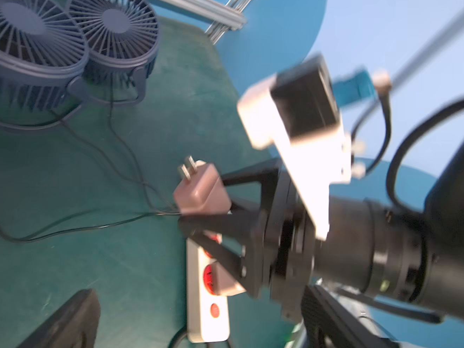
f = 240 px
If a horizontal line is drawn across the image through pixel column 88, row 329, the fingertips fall above it.
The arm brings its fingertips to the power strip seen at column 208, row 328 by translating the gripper 1 centimetre right, 22 centimetres down and 11 centimetres forward.
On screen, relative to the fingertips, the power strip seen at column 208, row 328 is lower.
